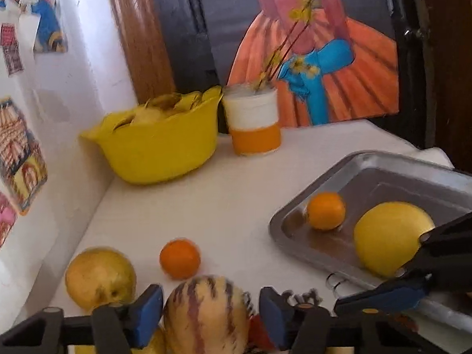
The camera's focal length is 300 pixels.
How wide is the orange-banded cup, so I know how far to open the claw (m)? Digits only.
0.076
